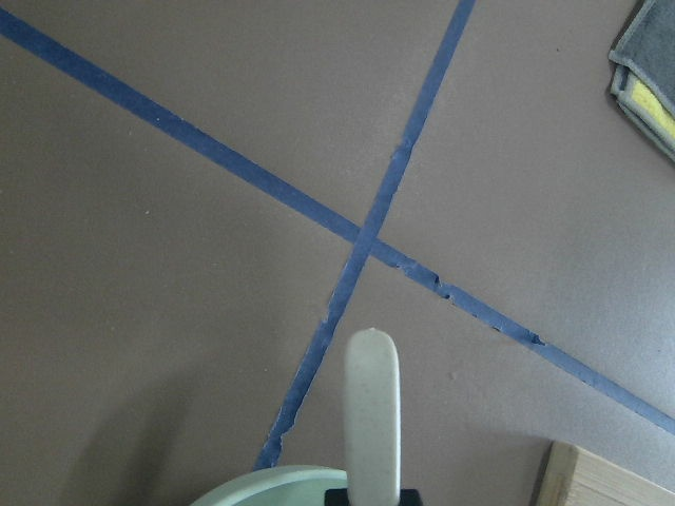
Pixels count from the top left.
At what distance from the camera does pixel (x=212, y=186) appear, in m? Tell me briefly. Relative to the camera, pixel (x=212, y=186) sits at a depth of 0.225 m.
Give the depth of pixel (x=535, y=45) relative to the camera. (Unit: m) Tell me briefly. The range from the camera to pixel (x=535, y=45) is 0.318 m.
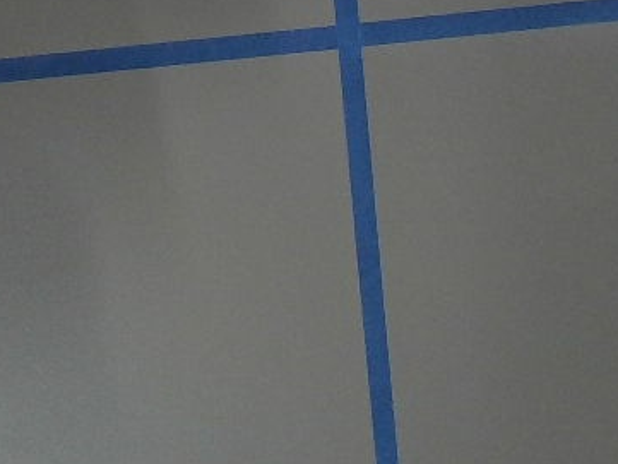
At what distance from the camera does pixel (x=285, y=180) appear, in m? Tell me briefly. Relative to the camera, pixel (x=285, y=180) sits at a depth of 0.342 m.
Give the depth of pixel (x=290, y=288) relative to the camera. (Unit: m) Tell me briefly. The range from the camera to pixel (x=290, y=288) is 0.350 m.
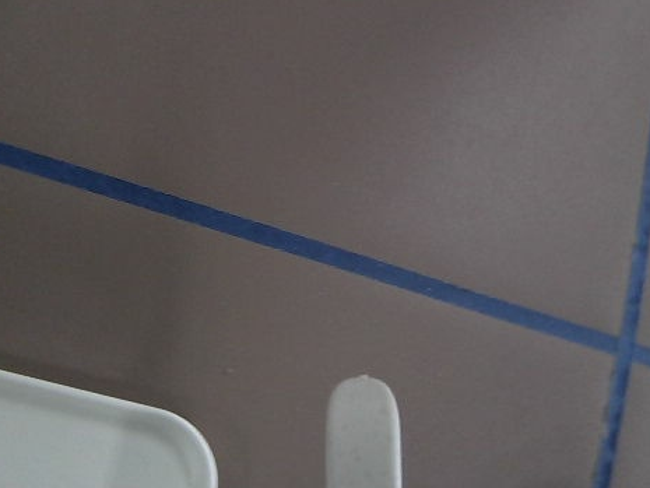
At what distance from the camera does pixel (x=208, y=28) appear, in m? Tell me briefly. Relative to the camera, pixel (x=208, y=28) sits at a depth of 0.331 m.
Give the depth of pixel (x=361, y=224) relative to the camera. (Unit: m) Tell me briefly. The range from the camera to pixel (x=361, y=224) is 0.326 m.
